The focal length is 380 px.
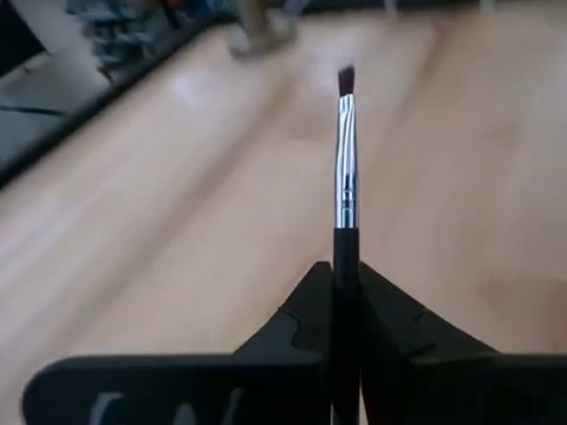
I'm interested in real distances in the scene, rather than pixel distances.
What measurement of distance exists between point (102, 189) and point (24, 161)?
0.502 ft

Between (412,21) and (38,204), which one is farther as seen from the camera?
(412,21)

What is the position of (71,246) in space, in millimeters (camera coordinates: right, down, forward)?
(-171, 27, 319)

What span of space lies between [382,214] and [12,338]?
259 millimetres

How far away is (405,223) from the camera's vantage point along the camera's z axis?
23.0 centimetres

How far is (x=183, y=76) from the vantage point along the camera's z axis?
0.520 meters

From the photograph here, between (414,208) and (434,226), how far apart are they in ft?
0.063

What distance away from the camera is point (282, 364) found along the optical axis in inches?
1.36

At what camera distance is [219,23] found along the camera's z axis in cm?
62.8

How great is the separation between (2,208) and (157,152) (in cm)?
16.7

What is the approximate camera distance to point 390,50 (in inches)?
15.71

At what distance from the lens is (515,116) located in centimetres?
26.9

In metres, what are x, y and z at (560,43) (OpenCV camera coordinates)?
(0.242, -0.148, 0.318)

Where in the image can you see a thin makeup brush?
(344, 176)

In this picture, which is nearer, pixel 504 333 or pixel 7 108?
pixel 504 333

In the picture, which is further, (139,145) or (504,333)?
(139,145)

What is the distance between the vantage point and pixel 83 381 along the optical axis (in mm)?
35

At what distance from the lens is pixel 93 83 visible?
134.44 inches
